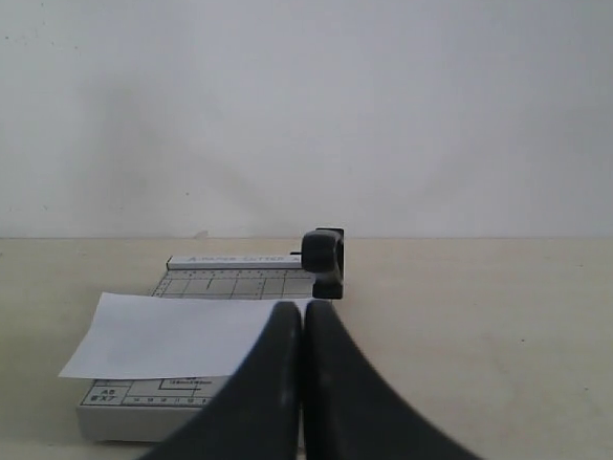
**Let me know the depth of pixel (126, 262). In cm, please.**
66.9 centimetres

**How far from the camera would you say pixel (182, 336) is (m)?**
0.453 metres

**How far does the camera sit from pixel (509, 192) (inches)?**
25.8 inches

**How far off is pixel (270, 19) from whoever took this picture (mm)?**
588 millimetres

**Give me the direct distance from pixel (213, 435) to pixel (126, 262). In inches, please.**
25.2 inches

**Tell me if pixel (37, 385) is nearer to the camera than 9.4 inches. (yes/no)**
no

